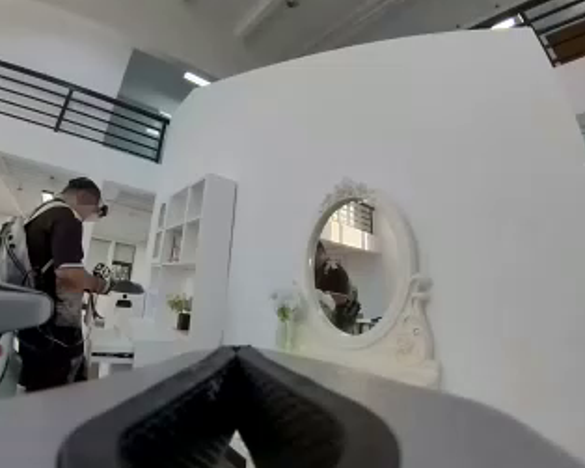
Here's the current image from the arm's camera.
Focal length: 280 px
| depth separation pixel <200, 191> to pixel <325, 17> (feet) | 8.4 |
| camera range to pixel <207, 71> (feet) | 15.3 |
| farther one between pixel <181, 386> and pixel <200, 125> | pixel <200, 125> |
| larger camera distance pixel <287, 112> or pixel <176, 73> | pixel <176, 73> |
